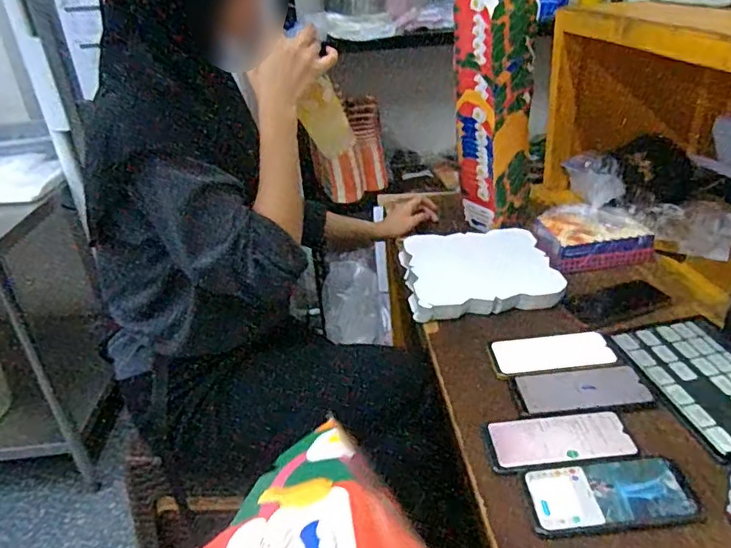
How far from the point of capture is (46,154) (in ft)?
5.422

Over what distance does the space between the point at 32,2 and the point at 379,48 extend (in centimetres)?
92.2

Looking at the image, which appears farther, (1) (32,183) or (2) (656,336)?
(1) (32,183)

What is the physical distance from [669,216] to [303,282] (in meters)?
1.271

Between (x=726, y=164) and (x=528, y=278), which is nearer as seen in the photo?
(x=528, y=278)

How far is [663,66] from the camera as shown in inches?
46.36

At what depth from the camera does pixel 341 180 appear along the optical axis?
1.745 metres

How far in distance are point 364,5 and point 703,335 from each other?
1.300 m

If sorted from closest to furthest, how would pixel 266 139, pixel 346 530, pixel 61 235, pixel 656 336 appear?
pixel 346 530 < pixel 266 139 < pixel 656 336 < pixel 61 235

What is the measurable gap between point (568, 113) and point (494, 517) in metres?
0.917

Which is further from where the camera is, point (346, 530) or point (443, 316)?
point (443, 316)

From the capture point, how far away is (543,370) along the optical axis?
76.7 cm

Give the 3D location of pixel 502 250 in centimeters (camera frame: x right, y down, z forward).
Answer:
(25.0, -4.3, 102.7)

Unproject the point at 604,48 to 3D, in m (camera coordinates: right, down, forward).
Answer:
(0.488, -0.459, 1.132)

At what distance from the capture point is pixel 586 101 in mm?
1197

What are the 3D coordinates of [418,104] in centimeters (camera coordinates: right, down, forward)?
(18.2, -57.5, 191.6)

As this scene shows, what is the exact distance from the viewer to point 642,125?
4.078ft

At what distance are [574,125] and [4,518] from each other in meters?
1.761

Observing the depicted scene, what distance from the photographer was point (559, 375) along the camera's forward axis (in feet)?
2.484

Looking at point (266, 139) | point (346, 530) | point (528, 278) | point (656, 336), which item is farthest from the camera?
point (528, 278)

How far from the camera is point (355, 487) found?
0.260 meters

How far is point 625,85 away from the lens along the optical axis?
3.908 feet

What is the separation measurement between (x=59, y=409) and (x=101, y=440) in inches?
5.65
